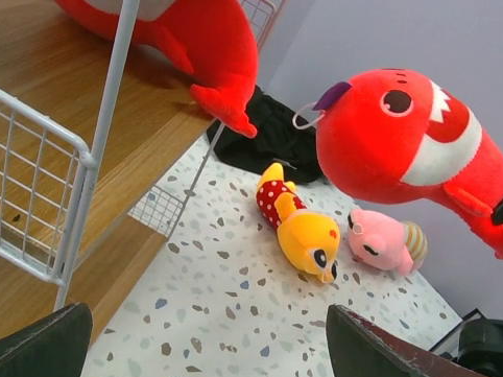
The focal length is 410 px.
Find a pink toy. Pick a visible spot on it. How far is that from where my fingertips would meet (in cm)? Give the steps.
Where the fingertips would meet: pixel (207, 313), depth: about 14.8 cm
Pink toy: pixel (386, 242), depth: about 68.7 cm
Ahead = object depth - fingertip depth = 68.7 - 14.8 = 53.9 cm
Right of the fingertips: about 27.3 cm
Down from the fingertips: about -2.9 cm
Straight-line distance = sqrt(ahead^2 + right^2 + down^2) = sqrt(53.9^2 + 27.3^2 + (-2.9)^2) = 60.5 cm
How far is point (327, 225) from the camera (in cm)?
61.5
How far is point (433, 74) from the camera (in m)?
0.784
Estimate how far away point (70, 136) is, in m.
0.138
